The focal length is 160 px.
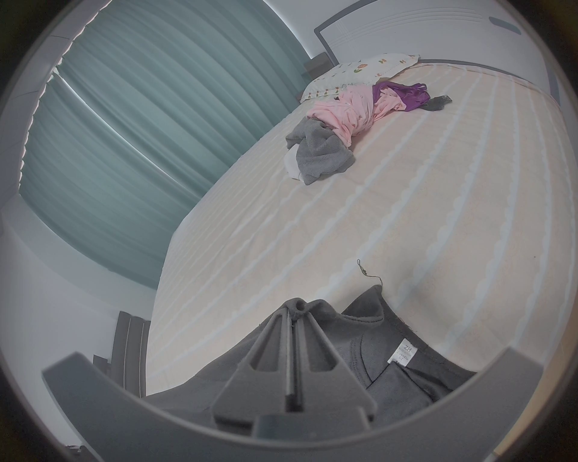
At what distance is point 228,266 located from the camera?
0.385 metres

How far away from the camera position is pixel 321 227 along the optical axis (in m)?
0.273

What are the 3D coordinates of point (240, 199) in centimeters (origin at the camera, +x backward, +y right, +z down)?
(-56.8, -18.3, -11.8)

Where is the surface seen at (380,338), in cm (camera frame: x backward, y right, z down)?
(-13.5, 10.1, 11.8)

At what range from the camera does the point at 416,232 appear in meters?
0.172

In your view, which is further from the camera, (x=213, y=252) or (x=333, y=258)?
(x=213, y=252)

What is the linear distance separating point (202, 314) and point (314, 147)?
1.625 feet

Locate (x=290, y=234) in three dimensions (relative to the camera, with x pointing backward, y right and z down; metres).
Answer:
(-0.310, 0.003, 0.008)

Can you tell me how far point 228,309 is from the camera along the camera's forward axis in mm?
303

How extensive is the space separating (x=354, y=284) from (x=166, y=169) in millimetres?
1591

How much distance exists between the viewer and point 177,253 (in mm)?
787

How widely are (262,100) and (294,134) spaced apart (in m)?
1.153

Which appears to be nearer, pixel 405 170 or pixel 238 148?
pixel 405 170

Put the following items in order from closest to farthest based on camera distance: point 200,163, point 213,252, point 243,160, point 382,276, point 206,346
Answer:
point 382,276, point 206,346, point 213,252, point 243,160, point 200,163

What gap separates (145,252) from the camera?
57.10 inches

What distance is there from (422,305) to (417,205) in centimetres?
13.8

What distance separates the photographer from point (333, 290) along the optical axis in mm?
204

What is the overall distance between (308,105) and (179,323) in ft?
4.240

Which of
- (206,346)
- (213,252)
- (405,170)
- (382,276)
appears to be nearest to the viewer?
(382,276)

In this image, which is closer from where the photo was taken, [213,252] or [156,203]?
[213,252]

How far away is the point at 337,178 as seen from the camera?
314mm

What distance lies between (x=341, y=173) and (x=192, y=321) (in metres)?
0.543

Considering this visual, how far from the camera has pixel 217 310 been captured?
1.050ft
